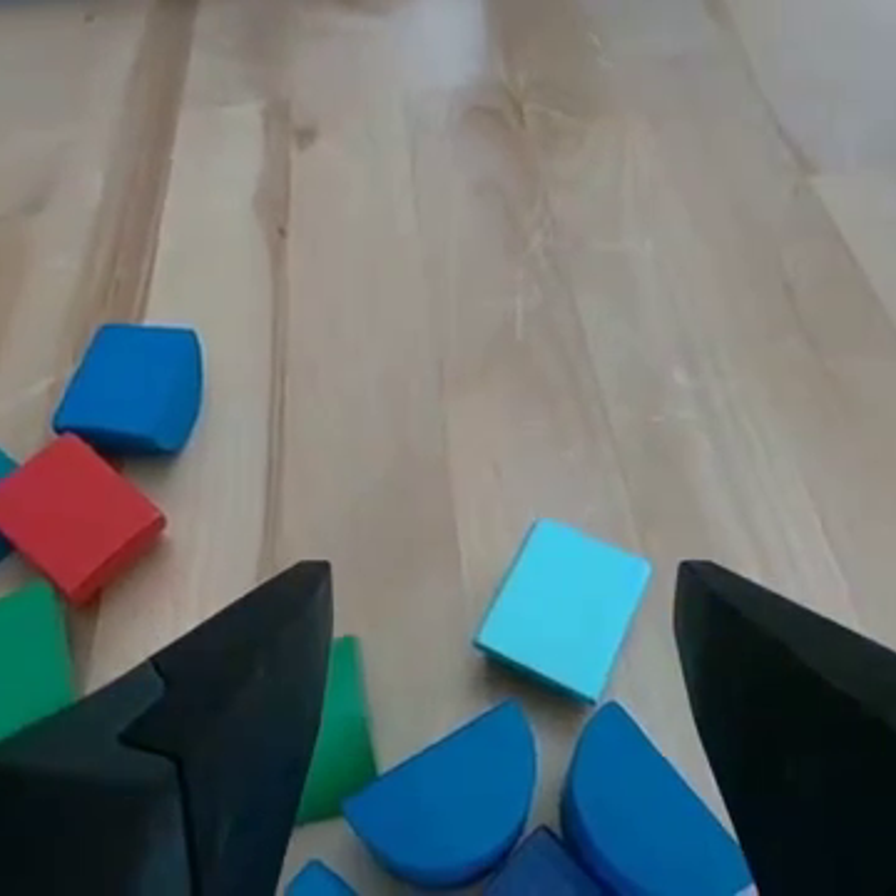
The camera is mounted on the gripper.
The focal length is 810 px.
A horizontal scan of the image sees the blue half-round block near x=436, y=817 before the red block near x=70, y=513. At which edge, left or right, does the scan finish? left
To carry the red block near x=70, y=513 over to the light-blue block near x=553, y=630, should the arm head toward the left side of the frame? no
